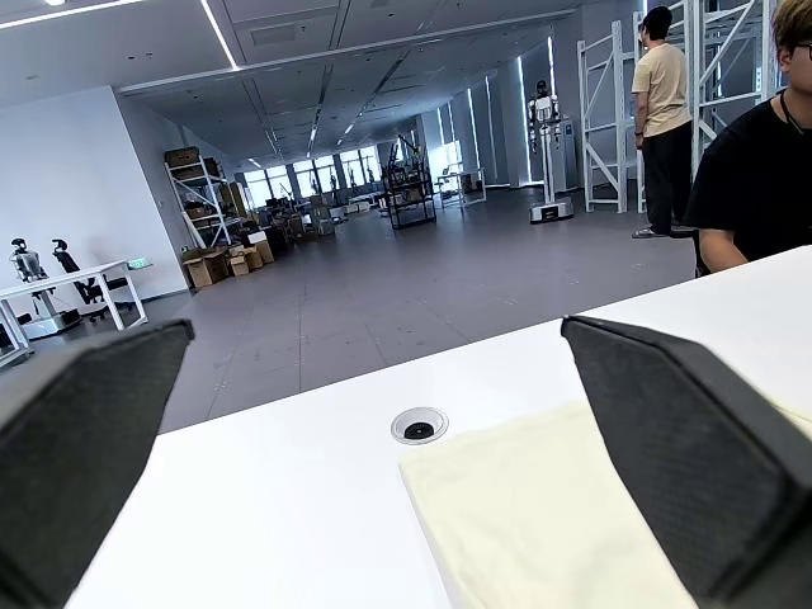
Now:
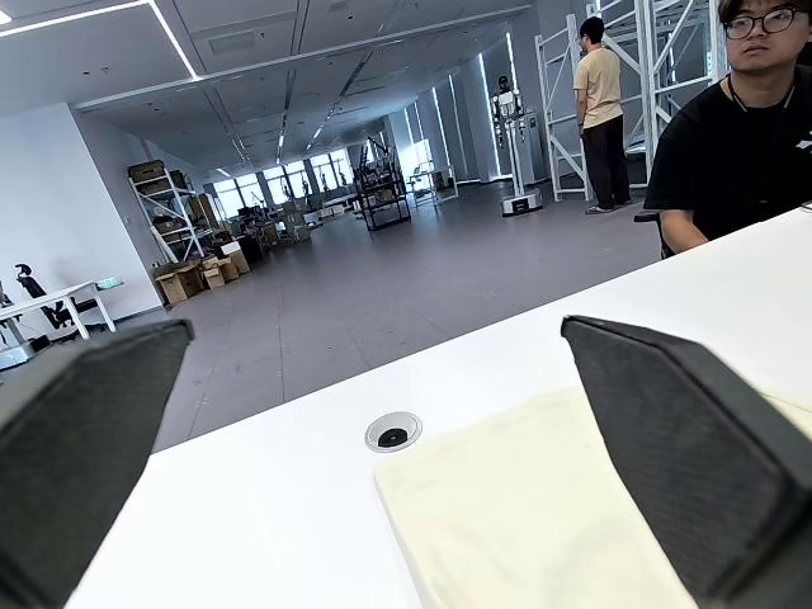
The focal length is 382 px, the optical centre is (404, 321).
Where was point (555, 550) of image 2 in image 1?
[581, 554]
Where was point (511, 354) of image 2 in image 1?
[540, 359]
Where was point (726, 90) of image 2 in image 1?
[777, 109]
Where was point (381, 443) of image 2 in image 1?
[407, 435]
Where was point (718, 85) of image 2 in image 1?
[769, 103]
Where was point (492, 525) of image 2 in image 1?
[518, 525]
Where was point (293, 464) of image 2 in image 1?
[320, 449]
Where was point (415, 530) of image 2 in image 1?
[440, 523]
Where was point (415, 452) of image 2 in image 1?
[441, 446]
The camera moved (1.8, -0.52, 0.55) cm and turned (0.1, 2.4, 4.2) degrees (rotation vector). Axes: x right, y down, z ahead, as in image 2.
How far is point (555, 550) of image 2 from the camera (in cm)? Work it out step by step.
Same point in image 1: (581, 554)
Lens distortion: small
Without the rotation = (581, 554) rotated by (-0.1, -2.4, -4.2) degrees = (578, 538)
Shift in x = 578 − 555 = 23 px
Pixels from centre = 578 − 404 = 174 px
Depth = (focal length × move right − pixels from centre × move ahead) ÷ shift = (382 × 1.8 − 174 × 0.55) ÷ 23 = (687.6 − 95.7) ÷ 23 = 591.9 ÷ 23 = 25.7 cm
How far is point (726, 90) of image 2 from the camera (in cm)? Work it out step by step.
Same point in image 1: (777, 109)
Lens distortion: small
Without the rotation = (777, 109) rotated by (-0.1, -2.4, -4.2) degrees = (731, 93)
Shift in x = 731 − 726 = 5 px, too small to triangulate
Estimated depth ≈ 92.3 cm
